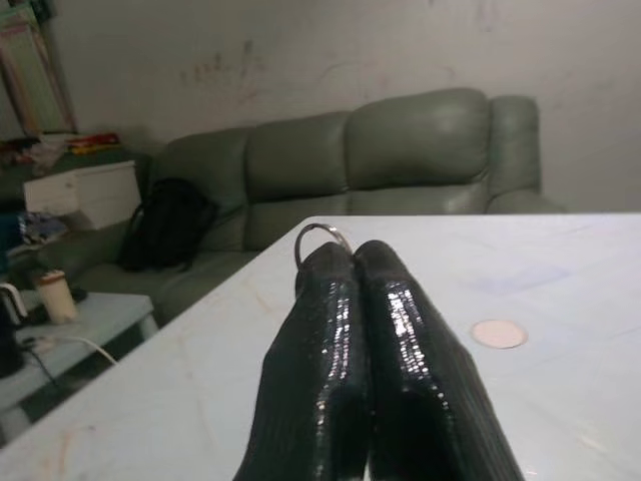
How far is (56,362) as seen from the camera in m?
1.045

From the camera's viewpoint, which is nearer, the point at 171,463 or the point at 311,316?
the point at 311,316

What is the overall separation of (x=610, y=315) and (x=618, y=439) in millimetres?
162

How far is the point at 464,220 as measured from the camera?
769 mm

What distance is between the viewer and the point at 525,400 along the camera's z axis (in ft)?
1.001

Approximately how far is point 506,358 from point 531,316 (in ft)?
0.254

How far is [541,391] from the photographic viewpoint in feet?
1.022

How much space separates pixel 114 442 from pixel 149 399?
0.164 feet

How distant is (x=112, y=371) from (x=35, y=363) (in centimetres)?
79.2

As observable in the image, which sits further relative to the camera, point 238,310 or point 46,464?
point 238,310

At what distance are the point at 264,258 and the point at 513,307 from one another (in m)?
0.391

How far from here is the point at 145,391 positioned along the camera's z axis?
38.7 centimetres

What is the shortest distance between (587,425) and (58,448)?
40.0 cm

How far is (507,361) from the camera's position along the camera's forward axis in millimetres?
350

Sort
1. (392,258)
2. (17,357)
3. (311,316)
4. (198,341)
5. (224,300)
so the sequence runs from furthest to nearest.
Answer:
(17,357), (224,300), (198,341), (392,258), (311,316)

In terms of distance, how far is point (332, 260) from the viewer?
87mm

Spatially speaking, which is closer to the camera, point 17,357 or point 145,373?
point 145,373

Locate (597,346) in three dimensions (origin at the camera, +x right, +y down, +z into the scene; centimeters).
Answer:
(23.6, 9.5, 35.1)

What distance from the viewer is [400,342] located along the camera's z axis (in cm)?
6.4

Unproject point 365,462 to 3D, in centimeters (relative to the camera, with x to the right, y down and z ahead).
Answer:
(0.7, 3.6, 6.5)

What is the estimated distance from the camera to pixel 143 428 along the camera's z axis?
33.9cm

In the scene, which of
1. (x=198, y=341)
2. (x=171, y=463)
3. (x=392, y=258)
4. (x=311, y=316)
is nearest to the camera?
(x=311, y=316)

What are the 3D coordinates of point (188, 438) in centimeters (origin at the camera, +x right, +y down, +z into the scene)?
(-10.5, 15.8, 31.9)
